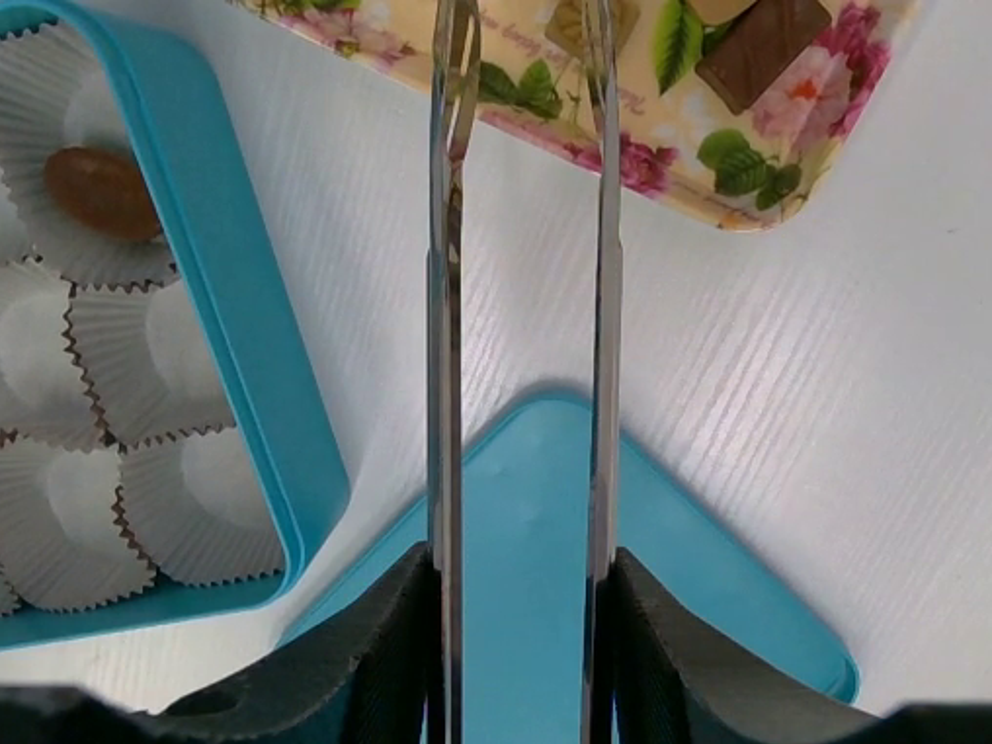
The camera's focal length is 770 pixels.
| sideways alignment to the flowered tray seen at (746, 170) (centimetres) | right: 7 |
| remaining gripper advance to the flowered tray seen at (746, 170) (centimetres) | 15 |
